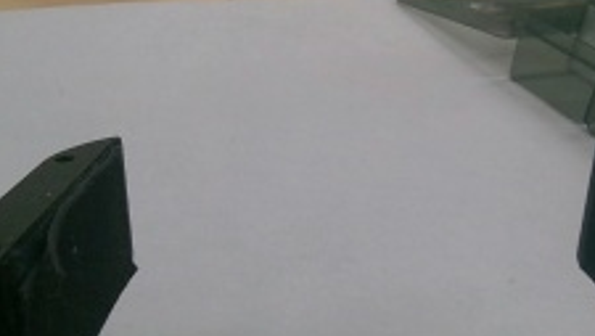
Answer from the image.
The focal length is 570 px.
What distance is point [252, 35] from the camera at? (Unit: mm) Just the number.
382
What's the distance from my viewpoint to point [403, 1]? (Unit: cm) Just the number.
44.8
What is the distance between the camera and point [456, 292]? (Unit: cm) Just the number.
20.0
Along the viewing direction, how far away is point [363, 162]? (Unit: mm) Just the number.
263
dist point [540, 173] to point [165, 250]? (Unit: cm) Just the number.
17.3
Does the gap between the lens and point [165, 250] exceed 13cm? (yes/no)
yes
